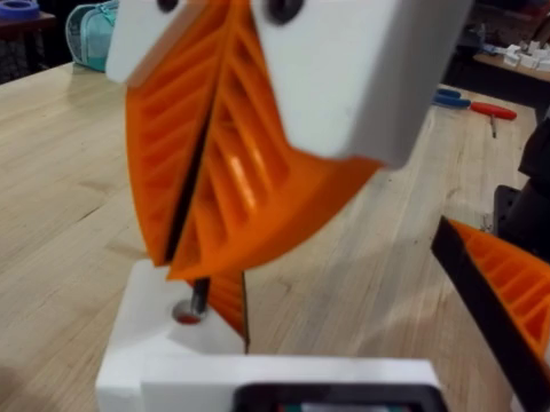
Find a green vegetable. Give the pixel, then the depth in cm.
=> not visible
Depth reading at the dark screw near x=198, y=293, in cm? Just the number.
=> 12.5
